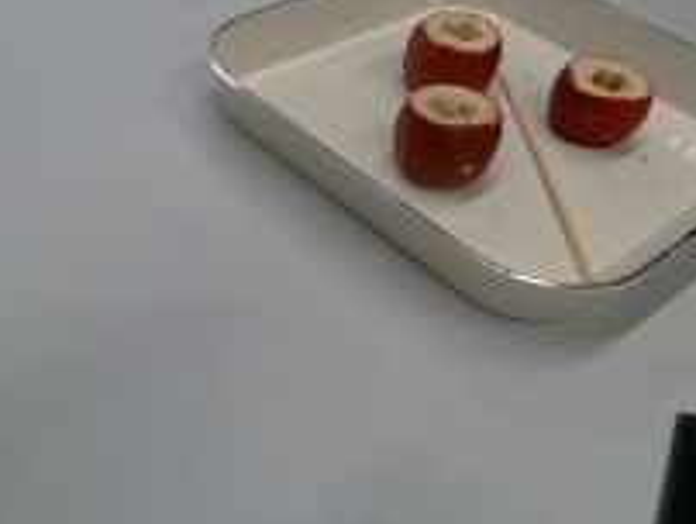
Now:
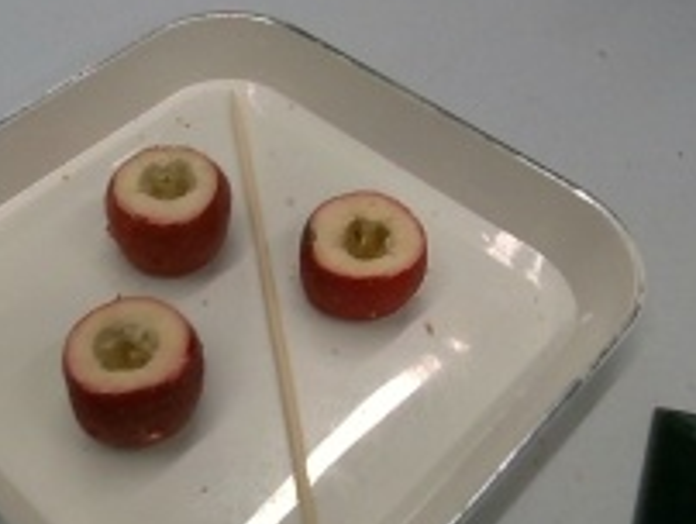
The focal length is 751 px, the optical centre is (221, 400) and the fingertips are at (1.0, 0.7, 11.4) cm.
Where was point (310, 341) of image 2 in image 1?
[557, 153]
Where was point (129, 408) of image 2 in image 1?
[454, 143]
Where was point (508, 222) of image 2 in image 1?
out of view
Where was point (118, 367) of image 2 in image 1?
[448, 115]
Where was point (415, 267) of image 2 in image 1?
[647, 100]
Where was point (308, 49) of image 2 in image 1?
out of view
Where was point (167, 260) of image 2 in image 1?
[458, 81]
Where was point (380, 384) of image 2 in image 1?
[613, 184]
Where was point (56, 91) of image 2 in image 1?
out of view
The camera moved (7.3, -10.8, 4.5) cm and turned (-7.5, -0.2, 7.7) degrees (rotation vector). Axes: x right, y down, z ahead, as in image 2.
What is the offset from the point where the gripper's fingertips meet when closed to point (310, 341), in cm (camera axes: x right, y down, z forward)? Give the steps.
Same point in image 1: (557, 153)
Lens distortion: small
Without the rotation = (557, 153) rotated by (7.5, 0.2, -7.7) degrees = (535, -9)
Parallax in y = -9 - 341 = -350 px
Pixels from centre = -9 - 400 = -409 px
Depth = (focal length * move down - pixels from centre * move ahead) / parallax = (751 * (-10.8) - (-409) * 4.5) / (-350) = (-8110.8 - (-1840.5)) / (-350) = -6270.3 / (-350) = 17.9 cm
Right of the camera = (x - centre x) * depth / focal length = (310 - 221) * 17.9 / 751 = 2.1 cm
Down from the camera = (y - centre y) * depth / focal length = (341 - 400) * 17.9 / 751 = -1.4 cm
Offset = (right, down, depth) - fingertips = (2.1, -1.4, 17.9) - (1.0, 0.7, 11.4) = (1.1, -2.1, 6.5) cm
If I closed now, would that point be between the fingertips? no
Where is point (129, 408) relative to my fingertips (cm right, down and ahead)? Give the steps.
Same point in image 1: (454, 143)
Lens distortion: small
Without the rotation = (454, 143) rotated by (7.5, 0.2, -7.7) degrees = (425, -4)
Parallax in y = -4 - 408 = -412 px
Pixels from centre = -4 - 400 = -404 px
Depth = (focal length * move down - pixels from centre * move ahead) / parallax = (751 * (-10.8) - (-404) * 4.5) / (-412) = (-8110.8 - (-1818)) / (-412) = -6292.8 / (-412) = 15.3 cm
Right of the camera = (x - centre x) * depth / focal length = (129 - 221) * 15.3 / 751 = -1.9 cm
Down from the camera = (y - centre y) * depth / focal length = (408 - 400) * 15.3 / 751 = 0.2 cm
Offset = (right, down, depth) - fingertips = (-1.9, 0.2, 15.3) - (1.0, 0.7, 11.4) = (-2.9, -0.5, 3.9) cm
If I closed now, would that point be between the fingertips? no
